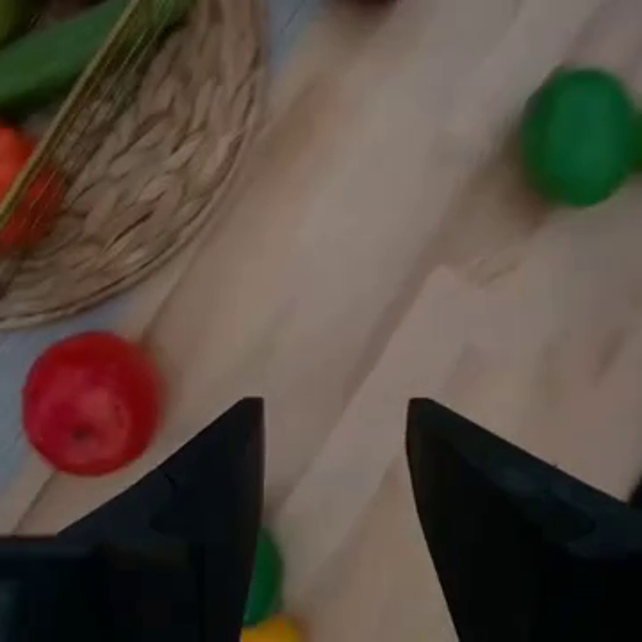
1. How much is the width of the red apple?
~7.4 cm
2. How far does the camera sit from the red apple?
~30.7 cm
